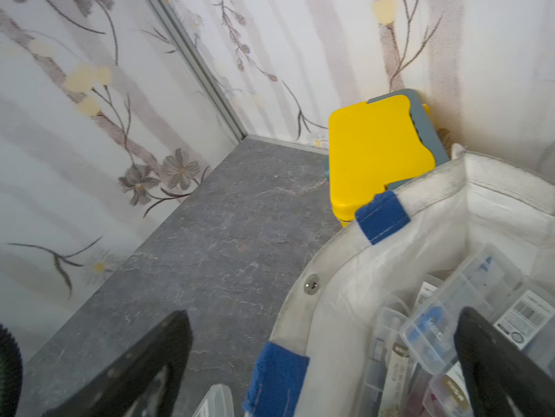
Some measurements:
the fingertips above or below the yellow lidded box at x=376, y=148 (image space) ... below
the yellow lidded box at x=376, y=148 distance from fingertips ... 31.7cm
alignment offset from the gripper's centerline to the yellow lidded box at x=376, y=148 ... right by 8.2cm, down by 5.5cm
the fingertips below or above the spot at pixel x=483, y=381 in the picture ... above
